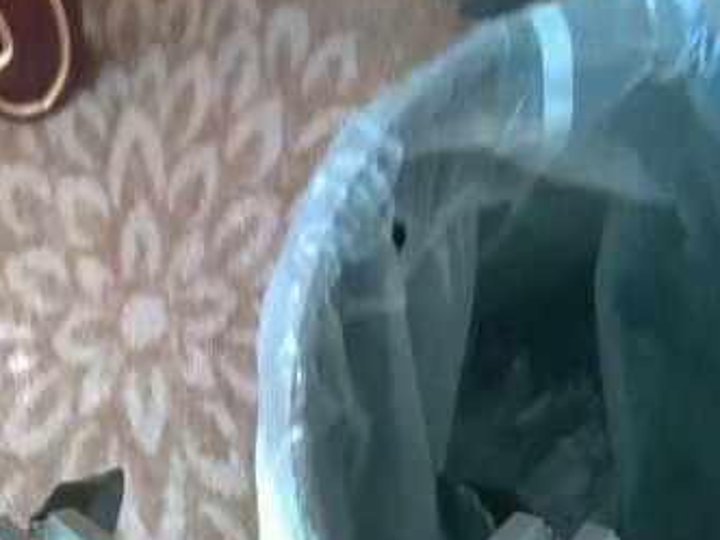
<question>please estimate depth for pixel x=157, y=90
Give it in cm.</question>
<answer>That's 57 cm.</answer>
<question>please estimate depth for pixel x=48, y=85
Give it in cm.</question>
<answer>54 cm from the camera.</answer>
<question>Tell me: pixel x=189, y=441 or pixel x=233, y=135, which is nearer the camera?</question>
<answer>Pixel x=189, y=441 sits closer.</answer>
